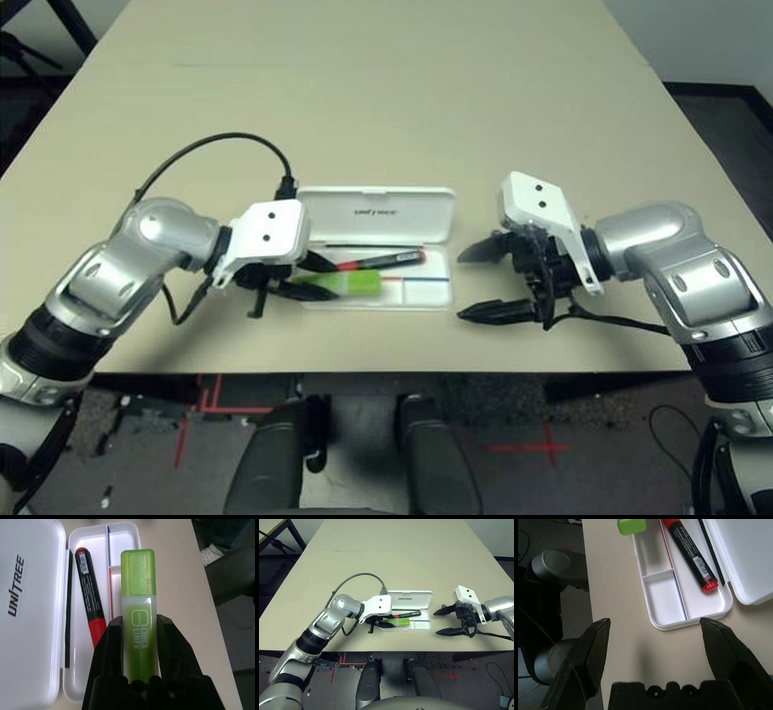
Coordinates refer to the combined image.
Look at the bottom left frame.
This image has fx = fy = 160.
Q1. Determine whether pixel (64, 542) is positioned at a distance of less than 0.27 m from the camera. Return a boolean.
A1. True

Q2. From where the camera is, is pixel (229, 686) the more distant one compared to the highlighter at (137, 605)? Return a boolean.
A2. True

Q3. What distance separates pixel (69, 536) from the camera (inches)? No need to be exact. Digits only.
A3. 8

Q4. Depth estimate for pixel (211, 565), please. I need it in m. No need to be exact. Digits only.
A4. 0.35

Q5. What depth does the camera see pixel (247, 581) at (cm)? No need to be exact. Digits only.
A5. 30

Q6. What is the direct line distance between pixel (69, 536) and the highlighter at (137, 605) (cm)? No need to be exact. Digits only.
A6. 15

